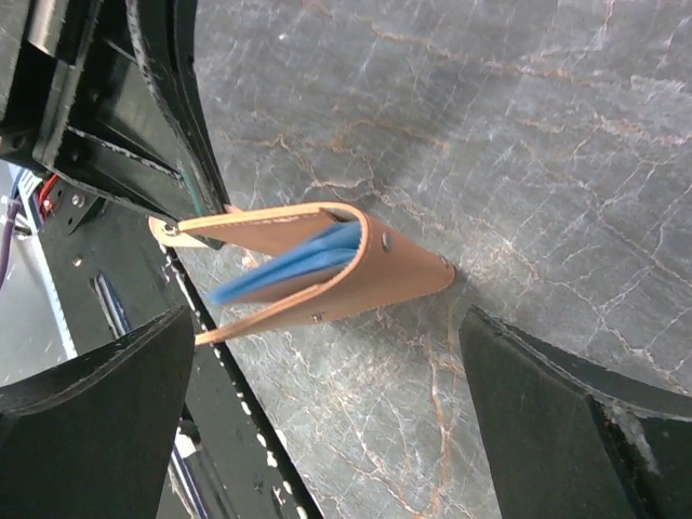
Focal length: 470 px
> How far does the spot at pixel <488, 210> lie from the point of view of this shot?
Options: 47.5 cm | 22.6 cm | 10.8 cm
22.6 cm
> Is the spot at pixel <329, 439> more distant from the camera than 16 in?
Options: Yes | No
No
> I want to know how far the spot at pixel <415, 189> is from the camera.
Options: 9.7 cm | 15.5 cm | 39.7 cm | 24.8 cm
24.8 cm
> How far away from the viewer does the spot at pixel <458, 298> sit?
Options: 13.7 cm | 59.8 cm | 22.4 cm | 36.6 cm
22.4 cm
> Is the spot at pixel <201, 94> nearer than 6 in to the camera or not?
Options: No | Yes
No
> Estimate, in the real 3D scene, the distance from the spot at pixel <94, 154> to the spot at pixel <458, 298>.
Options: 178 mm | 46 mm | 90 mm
178 mm
